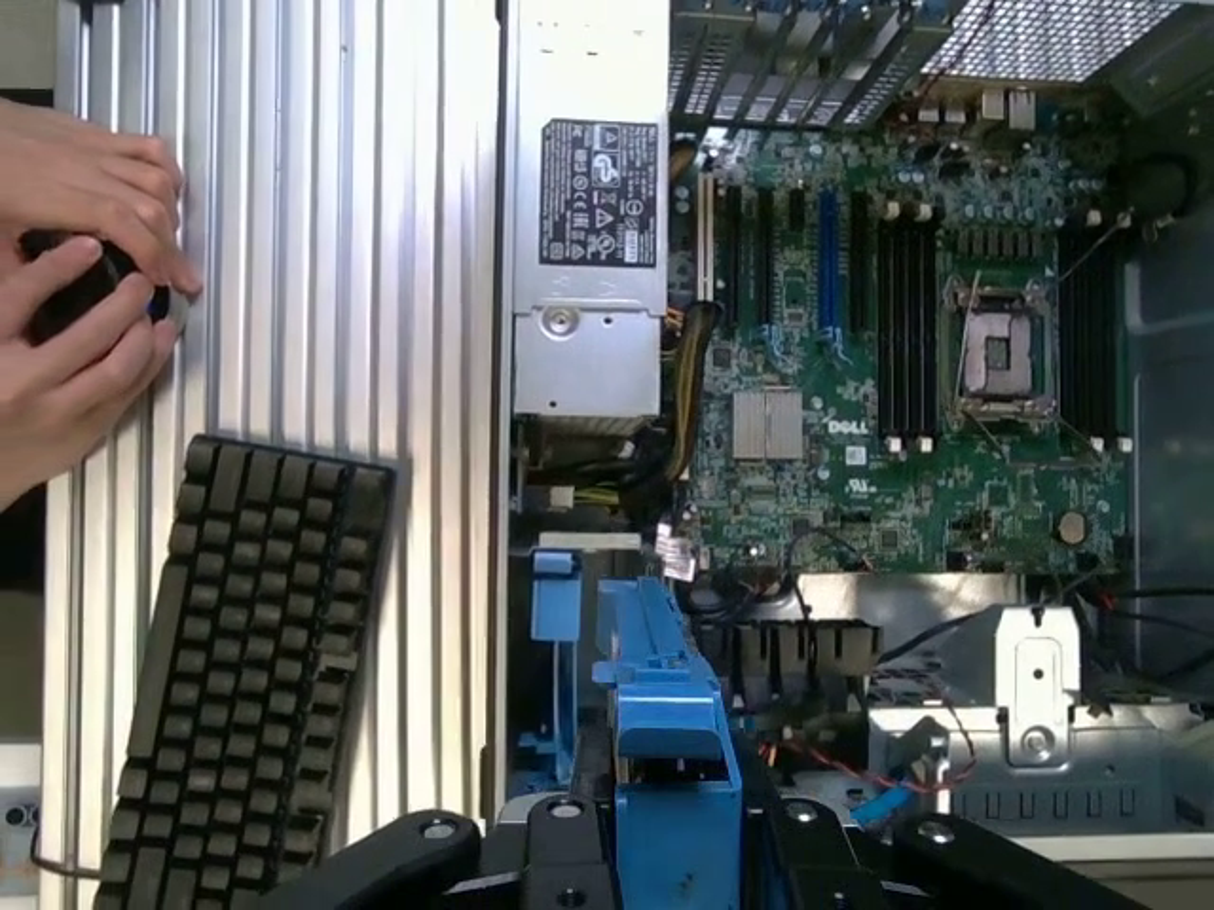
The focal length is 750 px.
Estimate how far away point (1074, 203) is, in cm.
49.4
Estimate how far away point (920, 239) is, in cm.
48.4
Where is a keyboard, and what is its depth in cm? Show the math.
Pixel: (268, 596)
Opposite edges: (142, 668), (352, 711)
Size in the image = sqrt((352 - 142)**2 + (711 - 668)**2) = 214 px
True size ~ 12.5 cm
Depth = focal length * true size / size in the image = 750 * 12.5 / 214 = 43.8 cm
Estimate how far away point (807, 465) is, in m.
0.476
